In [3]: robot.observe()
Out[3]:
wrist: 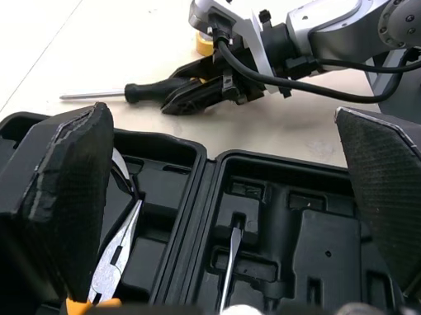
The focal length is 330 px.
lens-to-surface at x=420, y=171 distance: 6cm
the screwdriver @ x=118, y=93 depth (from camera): 37cm
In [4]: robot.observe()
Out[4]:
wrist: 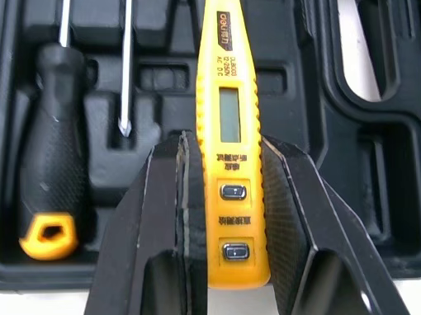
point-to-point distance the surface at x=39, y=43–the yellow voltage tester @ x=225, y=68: 9cm
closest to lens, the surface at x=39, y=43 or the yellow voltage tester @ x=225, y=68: The yellow voltage tester @ x=225, y=68
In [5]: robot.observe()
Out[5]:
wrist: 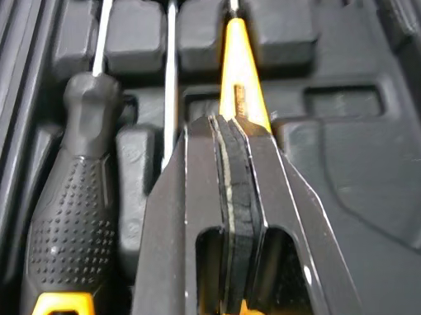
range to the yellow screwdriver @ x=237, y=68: 11cm
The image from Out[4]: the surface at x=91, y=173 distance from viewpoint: 13cm
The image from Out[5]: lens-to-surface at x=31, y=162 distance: 10cm
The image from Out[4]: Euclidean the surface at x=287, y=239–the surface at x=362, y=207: 9cm
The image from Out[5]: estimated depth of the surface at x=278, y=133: 10cm
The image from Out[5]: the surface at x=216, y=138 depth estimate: 8cm
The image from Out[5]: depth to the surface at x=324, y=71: 11cm
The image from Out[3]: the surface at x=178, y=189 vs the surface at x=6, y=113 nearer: The surface at x=178, y=189
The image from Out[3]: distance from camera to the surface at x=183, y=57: 43cm
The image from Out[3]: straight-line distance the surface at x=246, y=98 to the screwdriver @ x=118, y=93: 16cm
